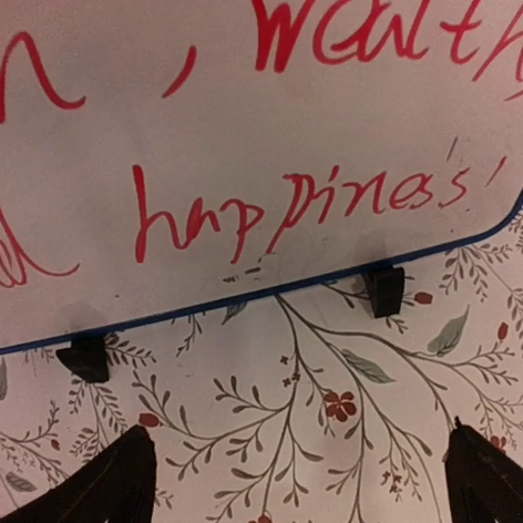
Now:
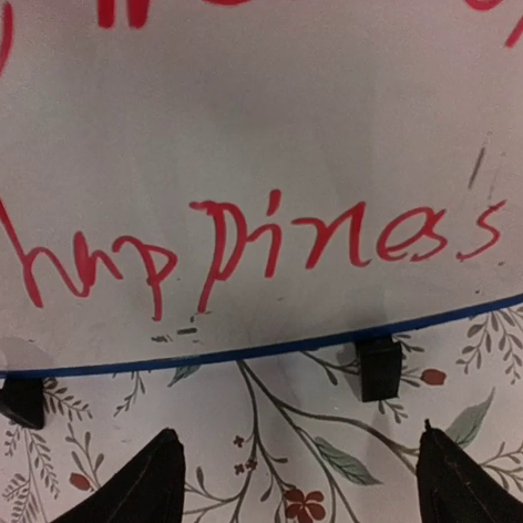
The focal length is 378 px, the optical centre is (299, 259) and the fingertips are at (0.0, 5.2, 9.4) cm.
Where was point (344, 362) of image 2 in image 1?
[357, 291]
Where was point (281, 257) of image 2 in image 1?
[331, 209]
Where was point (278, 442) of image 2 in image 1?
[315, 356]
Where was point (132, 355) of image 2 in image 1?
[201, 297]
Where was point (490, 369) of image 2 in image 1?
[464, 291]
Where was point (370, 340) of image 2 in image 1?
[381, 269]
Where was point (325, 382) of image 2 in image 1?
[344, 307]
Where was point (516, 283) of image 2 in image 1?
[479, 224]
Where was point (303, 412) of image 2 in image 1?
[330, 331]
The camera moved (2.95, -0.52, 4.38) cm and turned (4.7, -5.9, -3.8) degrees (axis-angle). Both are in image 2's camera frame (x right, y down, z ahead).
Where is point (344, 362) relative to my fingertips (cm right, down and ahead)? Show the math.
In image 1: (357, 291)
Lens distortion: small
Corrected for the turn = (357, 291) rotated by (-4.7, 5.9, 3.8) degrees = (395, 329)
Disparity in x = 395 − 344 = 51 px
Pixels from centre = 395 − 299 = 96 px
Depth = (focal length × move right − pixels from centre × move ahead) / disparity = (378 × 2.95 − 96 × 4.38) / 51 = (1115.1 − 420.48) / 51 = 694.62 / 51 = 13.6 cm
Right of the camera ≈ 1.7 cm
Down from the camera ≈ 3.9 cm
From the fingertips = (right, down, depth) − fingertips = (1.7, 3.9, 13.6) − (0.0, 5.2, 9.4) = (1.7, -1.3, 4.2) cm
Between the fingers? no
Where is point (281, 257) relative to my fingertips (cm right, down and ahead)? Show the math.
In image 1: (331, 209)
Lens distortion: small
Corrected for the turn = (331, 209) rotated by (-4.7, 5.9, 3.8) degrees = (373, 243)
Disparity in x = 373 − 281 = 92 px
Pixels from centre = 373 − 299 = 74 px
Depth = (focal length × move right − pixels from centre × move ahead) / disparity = (378 × 2.95 − 74 × 4.38) / 92 = (1115.1 − 324.12) / 92 = 790.98 / 92 = 8.6 cm
Right of the camera = (x − centre x) × depth / focal length = (281 − 299) × 8.6 / 378 = -0.4 cm
Down from the camera = (y − centre y) × depth / focal length = (257 − 259) × 8.6 / 378 = 0.0 cm
From the fingertips = (right, down, depth) − fingertips = (-0.4, 0.0, 8.6) − (0.0, 5.2, 9.4) = (-0.4, -5.2, -0.8) cm
Between the fingers? no
